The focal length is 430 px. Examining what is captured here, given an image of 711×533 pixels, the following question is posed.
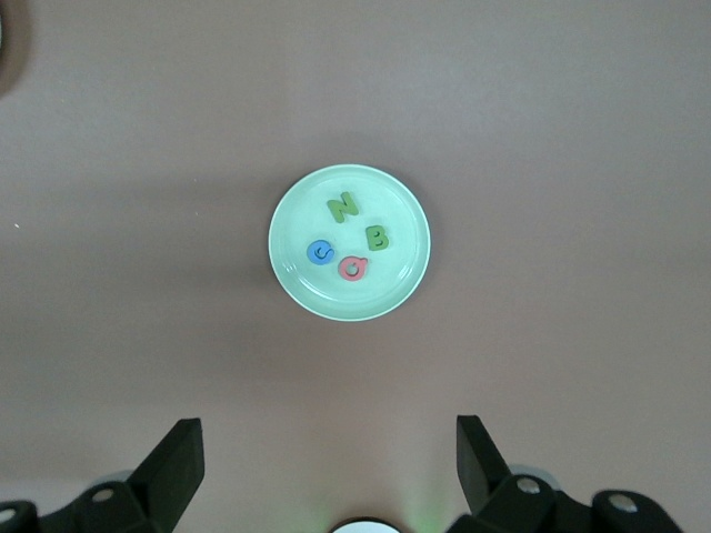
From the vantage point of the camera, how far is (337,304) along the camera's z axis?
1.855ft

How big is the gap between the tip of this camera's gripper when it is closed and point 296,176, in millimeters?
409

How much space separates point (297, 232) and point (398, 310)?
0.554 feet

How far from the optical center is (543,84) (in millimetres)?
492

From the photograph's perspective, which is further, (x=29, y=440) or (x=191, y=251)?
(x=29, y=440)

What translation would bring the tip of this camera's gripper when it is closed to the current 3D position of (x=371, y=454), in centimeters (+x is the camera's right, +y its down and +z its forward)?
(3.1, 22.2, 48.4)

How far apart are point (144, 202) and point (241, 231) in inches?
4.98

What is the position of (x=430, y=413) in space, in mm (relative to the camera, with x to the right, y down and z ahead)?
(105, 212, 624)

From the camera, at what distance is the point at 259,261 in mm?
562

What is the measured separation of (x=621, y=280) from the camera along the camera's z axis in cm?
55.9

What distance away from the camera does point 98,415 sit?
63.6 cm

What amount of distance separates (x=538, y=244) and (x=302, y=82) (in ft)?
1.154

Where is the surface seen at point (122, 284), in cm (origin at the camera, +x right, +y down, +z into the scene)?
(-31.7, 2.2, 57.5)

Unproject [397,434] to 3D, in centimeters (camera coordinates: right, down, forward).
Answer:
(5.8, 24.7, 63.6)

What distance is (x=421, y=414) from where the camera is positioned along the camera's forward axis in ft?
2.051

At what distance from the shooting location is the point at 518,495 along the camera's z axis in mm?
100

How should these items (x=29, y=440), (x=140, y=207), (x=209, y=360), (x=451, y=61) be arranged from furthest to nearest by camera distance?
(x=29, y=440), (x=209, y=360), (x=140, y=207), (x=451, y=61)

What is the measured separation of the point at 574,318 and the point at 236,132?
49.9cm

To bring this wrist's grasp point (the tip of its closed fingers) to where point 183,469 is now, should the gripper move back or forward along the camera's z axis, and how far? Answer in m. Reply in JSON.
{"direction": "back", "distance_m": 0.032}

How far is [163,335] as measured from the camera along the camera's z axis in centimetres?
59.7

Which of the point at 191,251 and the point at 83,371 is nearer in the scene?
the point at 191,251

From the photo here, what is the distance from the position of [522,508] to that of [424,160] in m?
0.465

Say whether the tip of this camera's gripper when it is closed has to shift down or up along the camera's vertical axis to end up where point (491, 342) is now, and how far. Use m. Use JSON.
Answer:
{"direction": "down", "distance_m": 0.042}

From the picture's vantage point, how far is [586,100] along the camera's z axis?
1.627 feet

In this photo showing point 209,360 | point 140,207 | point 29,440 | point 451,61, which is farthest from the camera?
point 29,440

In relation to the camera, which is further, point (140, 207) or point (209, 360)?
point (209, 360)

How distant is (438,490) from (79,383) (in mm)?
562
